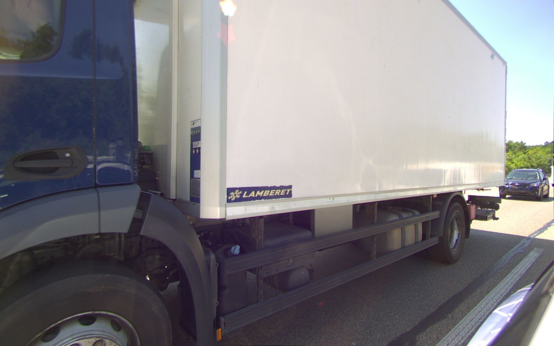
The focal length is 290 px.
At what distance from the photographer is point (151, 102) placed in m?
1.64

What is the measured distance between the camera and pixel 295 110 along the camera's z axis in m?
2.09

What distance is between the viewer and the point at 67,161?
138cm

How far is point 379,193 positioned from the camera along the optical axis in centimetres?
297

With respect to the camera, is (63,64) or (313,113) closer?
(63,64)

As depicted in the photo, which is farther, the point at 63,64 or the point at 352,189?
the point at 352,189

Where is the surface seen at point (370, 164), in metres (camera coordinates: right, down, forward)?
(0.99, -0.05, 2.93)

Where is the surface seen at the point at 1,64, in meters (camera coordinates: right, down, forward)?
(-1.23, -0.46, 1.30)

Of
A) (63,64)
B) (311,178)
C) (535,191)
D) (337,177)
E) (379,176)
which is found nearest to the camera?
(63,64)

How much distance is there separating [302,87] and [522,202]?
16.7 metres

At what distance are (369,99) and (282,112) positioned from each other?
133 cm

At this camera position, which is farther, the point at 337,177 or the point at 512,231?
the point at 512,231

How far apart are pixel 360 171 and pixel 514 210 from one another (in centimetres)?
1181

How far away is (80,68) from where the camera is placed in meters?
1.45

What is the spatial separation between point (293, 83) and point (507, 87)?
22.6ft

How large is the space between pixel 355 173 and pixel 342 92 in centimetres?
74

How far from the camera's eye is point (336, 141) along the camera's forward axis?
8.50 ft

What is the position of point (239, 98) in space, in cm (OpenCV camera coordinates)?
(-21, -42, 174)

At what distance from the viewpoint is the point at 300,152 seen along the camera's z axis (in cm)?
214

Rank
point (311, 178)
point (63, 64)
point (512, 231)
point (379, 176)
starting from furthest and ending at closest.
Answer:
point (512, 231) → point (379, 176) → point (311, 178) → point (63, 64)

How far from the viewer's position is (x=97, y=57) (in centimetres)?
143

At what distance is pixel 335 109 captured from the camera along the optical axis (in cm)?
258

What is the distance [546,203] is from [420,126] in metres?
14.7
